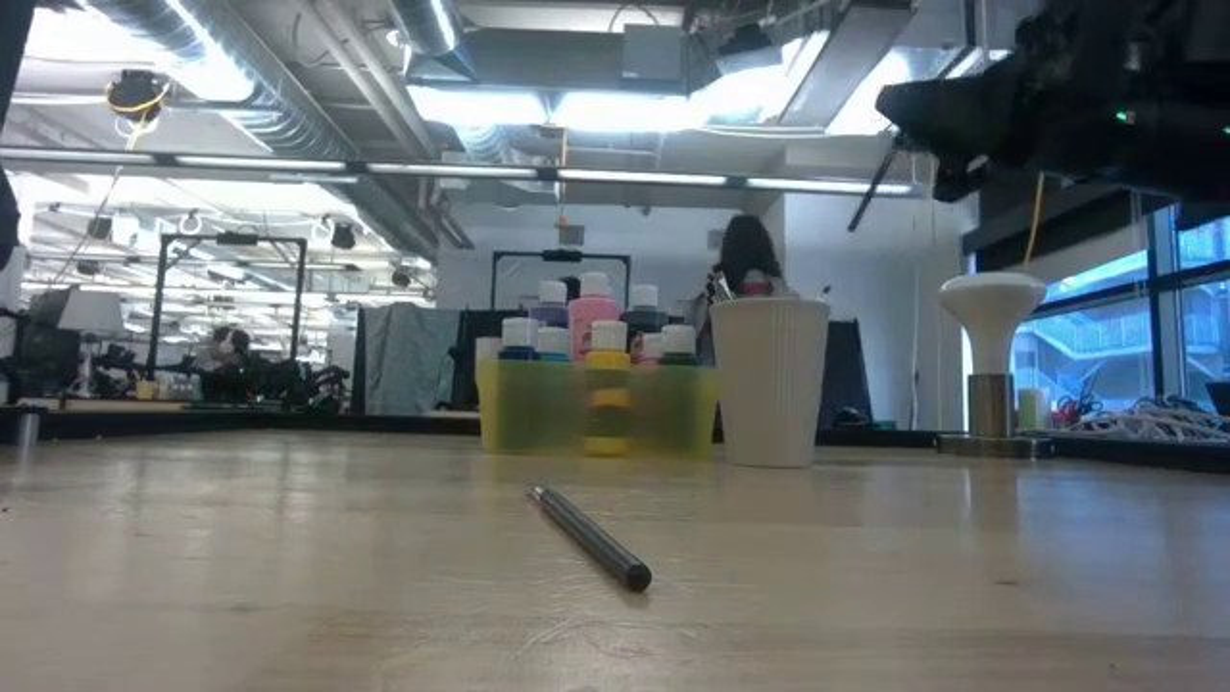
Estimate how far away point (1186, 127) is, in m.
0.365
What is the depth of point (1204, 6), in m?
0.375
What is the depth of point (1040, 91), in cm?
35.8
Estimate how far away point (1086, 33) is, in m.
0.314
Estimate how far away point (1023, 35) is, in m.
0.426
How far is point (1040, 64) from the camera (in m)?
0.410
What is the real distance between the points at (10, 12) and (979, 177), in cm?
65.4
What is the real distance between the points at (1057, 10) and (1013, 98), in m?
0.070
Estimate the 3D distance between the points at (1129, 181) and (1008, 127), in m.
0.090
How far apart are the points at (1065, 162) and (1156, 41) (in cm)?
9.9
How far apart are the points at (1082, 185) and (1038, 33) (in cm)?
10.3
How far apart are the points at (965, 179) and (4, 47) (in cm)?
65.9
